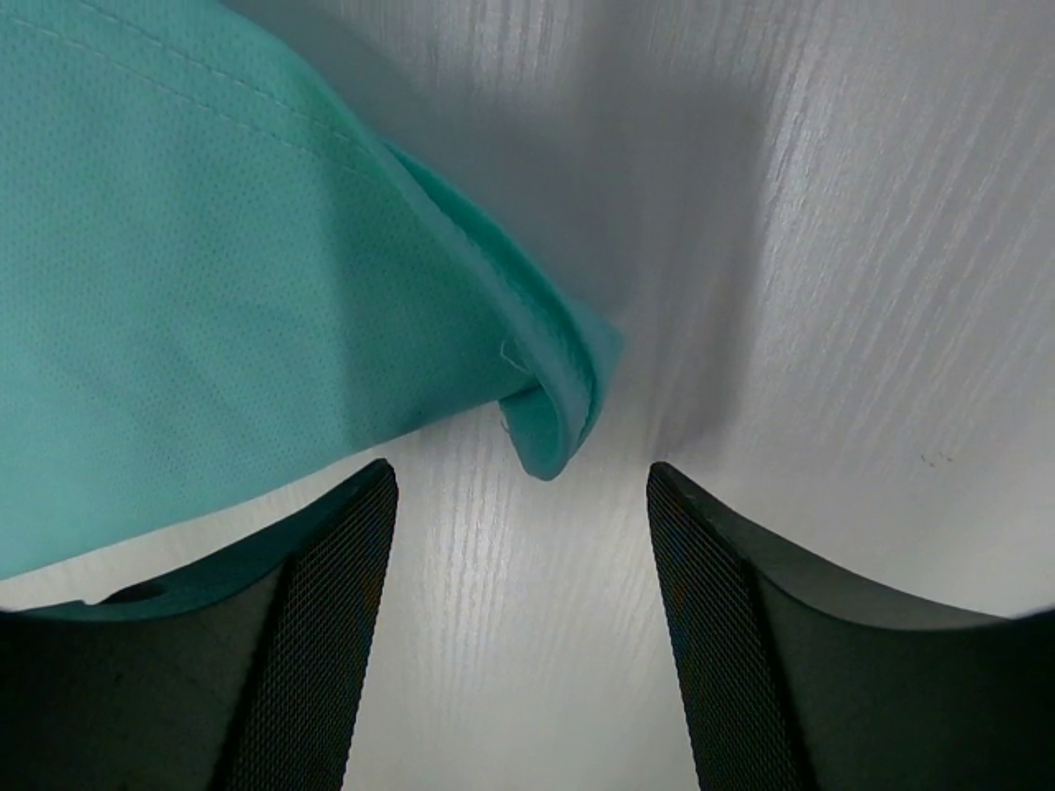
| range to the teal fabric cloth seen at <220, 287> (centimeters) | 12.6 |
